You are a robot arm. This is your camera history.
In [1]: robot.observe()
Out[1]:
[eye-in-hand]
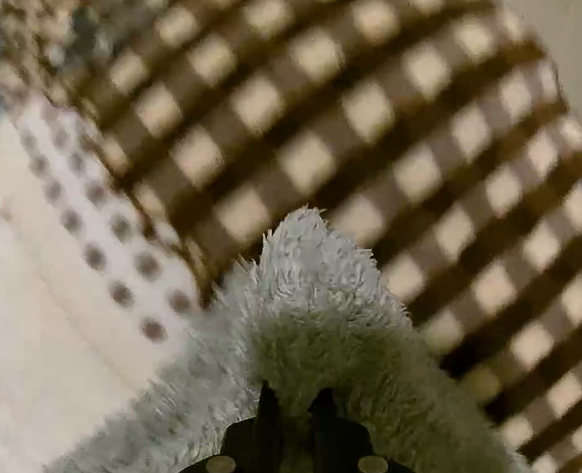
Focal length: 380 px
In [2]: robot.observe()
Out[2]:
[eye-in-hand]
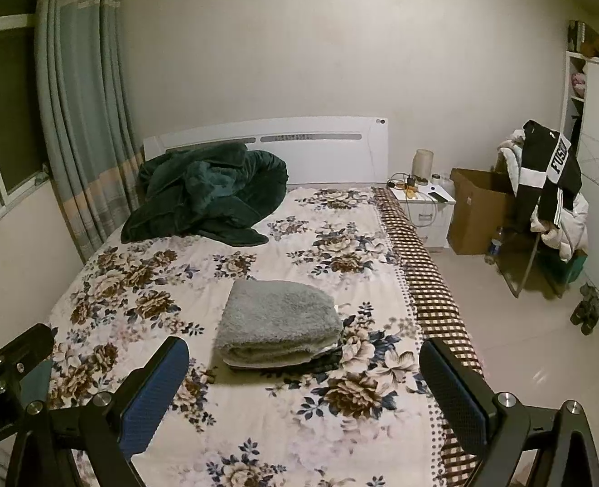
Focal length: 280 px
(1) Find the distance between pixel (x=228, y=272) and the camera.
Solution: 110.3 centimeters
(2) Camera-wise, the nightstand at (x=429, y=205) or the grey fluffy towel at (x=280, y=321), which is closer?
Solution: the grey fluffy towel
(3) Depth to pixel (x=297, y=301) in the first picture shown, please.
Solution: 13.4 centimeters
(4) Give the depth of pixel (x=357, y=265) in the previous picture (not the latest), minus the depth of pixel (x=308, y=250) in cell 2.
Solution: -107.4 centimeters
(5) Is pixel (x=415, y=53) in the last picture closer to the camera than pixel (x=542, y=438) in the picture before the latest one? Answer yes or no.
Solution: no
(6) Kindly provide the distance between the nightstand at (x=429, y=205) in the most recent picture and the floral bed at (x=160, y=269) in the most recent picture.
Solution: 162.8 centimeters
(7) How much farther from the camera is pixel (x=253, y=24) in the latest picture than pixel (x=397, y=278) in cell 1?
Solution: 120.9 centimeters
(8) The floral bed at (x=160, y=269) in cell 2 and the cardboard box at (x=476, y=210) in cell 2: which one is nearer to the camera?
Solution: the floral bed
